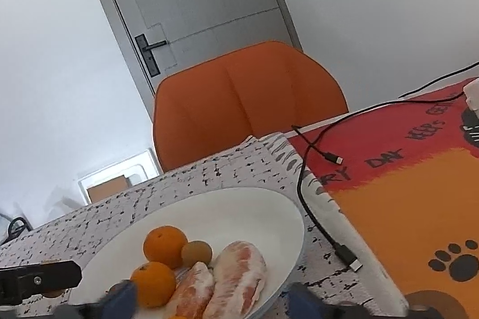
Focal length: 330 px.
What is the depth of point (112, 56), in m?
1.567
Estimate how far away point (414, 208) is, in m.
0.265
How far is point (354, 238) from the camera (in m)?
0.243
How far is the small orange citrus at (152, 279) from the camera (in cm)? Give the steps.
Real size: about 3.7 cm
Endpoints: (148, 263), (161, 306)
Apparent size = sqrt((161 - 148)^2 + (306 - 263)^2) = 45 px
Depth = focal length * real size / apparent size = 330 * 3.7 / 45 = 27.1 cm
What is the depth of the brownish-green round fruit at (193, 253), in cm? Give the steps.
Real size: about 2.7 cm
Endpoints: (181, 255), (212, 251)
Apparent size = sqrt((212 - 181)^2 + (255 - 251)^2) = 31 px
Depth = focal length * real size / apparent size = 330 * 2.7 / 31 = 28.7 cm
